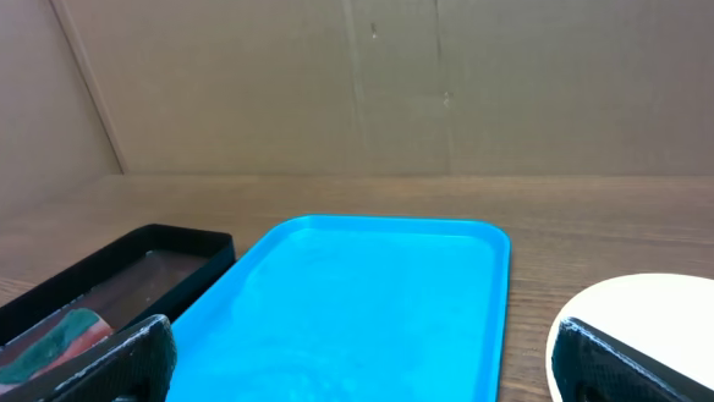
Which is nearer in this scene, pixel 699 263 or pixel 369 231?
pixel 699 263

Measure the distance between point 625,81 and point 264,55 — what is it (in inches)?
21.34

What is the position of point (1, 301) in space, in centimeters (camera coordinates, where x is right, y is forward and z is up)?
(-46.3, 52.1, -13.1)

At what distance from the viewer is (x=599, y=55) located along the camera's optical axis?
0.483 metres

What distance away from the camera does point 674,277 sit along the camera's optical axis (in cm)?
27.0

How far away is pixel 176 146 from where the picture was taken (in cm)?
87.4

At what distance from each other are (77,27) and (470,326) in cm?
98.5

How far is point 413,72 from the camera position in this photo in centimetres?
58.9

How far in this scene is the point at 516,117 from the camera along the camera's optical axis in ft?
1.821

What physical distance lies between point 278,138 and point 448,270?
0.459 meters

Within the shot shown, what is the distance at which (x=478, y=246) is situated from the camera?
433 mm

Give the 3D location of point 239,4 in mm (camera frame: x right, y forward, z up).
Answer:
(-198, 659, 331)

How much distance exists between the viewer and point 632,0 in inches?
17.54

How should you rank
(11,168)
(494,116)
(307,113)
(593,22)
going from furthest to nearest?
(11,168), (307,113), (494,116), (593,22)

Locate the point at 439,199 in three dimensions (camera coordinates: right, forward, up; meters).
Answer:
(0.117, 0.562, 0.002)

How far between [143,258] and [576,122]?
24.39 inches

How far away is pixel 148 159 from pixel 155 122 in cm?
11.0

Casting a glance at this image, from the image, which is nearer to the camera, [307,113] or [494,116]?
[494,116]

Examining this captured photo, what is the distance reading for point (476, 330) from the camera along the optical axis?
1.078 feet

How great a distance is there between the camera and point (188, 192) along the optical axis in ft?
2.568

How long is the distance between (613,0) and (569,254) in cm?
30.7

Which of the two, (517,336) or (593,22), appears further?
(593,22)

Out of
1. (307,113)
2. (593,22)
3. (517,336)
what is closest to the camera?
(517,336)
